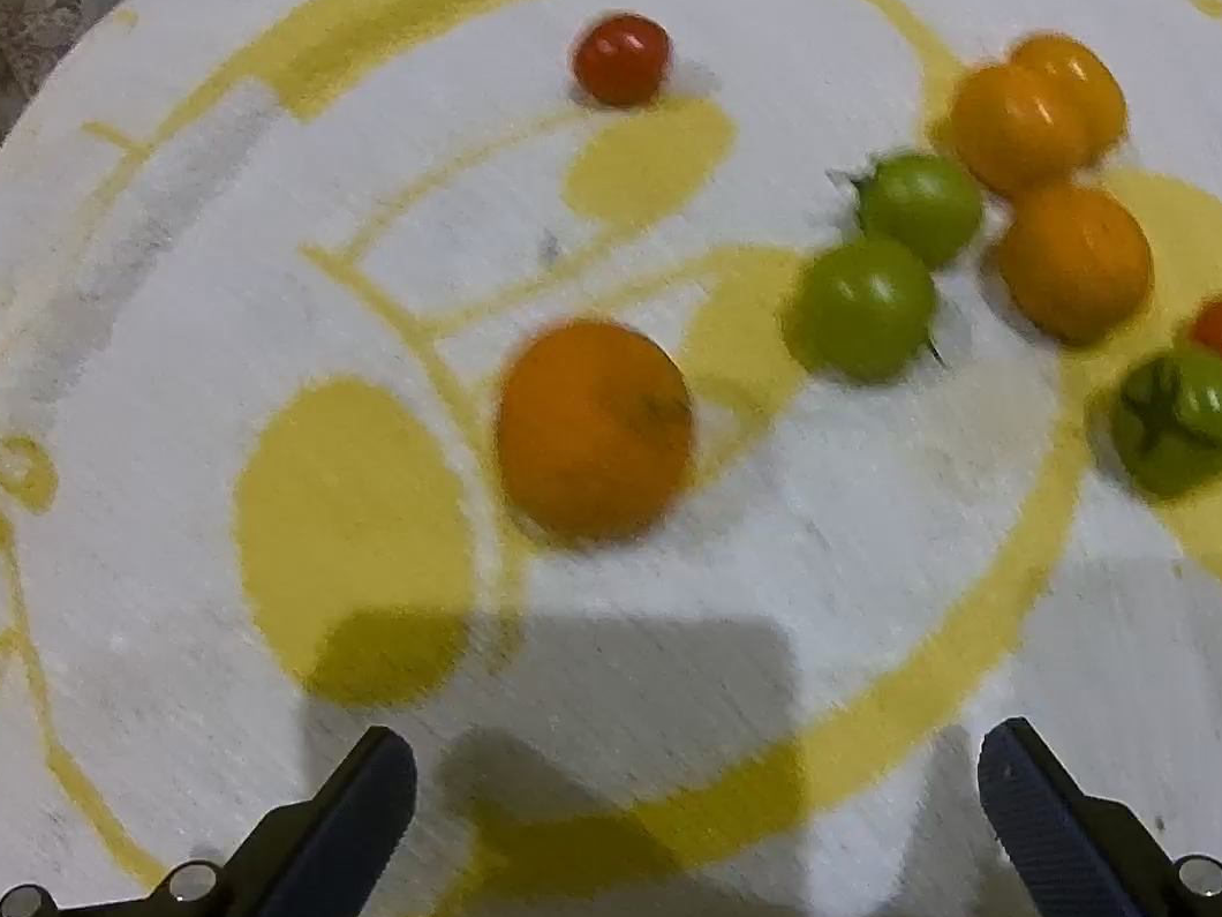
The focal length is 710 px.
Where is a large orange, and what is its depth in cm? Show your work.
Position in the image: (594, 427)
Endpoints: (494, 442), (693, 417)
Span in pixels = √((693 − 494)² + (442 − 417)²) = 201 px
Physical span ≈ 3.6 cm
Depth = focal length × physical span ÷ span in pixels = 710 × 3.6 ÷ 201 = 12.7 cm
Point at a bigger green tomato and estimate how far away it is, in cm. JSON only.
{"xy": [1181, 421], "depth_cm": 12.8}
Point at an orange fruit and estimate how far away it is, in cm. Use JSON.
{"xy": [1075, 262], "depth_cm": 13.9}
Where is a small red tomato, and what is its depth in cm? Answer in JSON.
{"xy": [621, 59], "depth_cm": 15.9}
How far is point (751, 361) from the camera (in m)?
0.15
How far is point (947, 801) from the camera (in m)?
0.12
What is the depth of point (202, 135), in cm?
15.8
